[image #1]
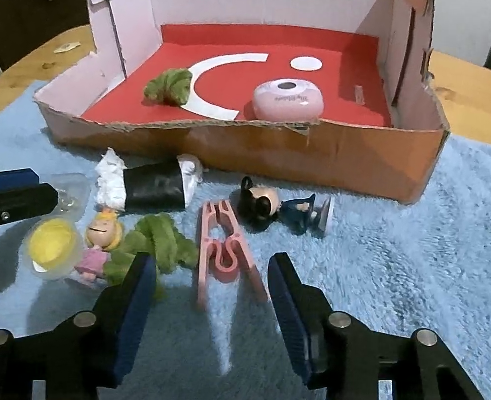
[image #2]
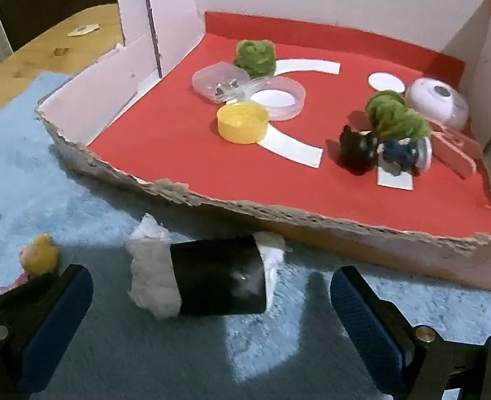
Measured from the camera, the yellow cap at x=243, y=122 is 17.1 centimeters away.
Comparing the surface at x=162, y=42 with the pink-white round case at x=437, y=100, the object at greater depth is the surface at x=162, y=42.
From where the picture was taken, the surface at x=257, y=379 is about 10.5 centimeters away.
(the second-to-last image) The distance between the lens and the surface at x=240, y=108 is 23.4 centimeters.
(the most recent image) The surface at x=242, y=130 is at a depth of 16.9 centimeters.
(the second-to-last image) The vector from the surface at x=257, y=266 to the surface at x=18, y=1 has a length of 130.9 centimeters.
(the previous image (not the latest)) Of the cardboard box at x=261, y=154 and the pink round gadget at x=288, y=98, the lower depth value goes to the cardboard box.
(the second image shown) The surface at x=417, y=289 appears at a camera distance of 12.3 centimeters.
